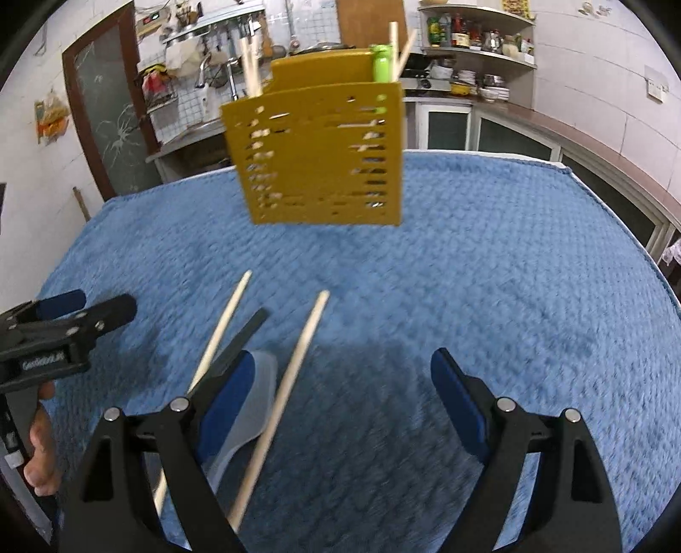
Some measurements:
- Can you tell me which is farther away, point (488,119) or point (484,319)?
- point (488,119)
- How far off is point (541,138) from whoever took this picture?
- approx. 65.6 cm
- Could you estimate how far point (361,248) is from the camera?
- approx. 21.7 cm
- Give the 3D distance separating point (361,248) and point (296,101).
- approx. 13.2 cm
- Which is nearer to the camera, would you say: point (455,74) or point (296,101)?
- point (296,101)
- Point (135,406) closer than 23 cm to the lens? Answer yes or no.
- yes
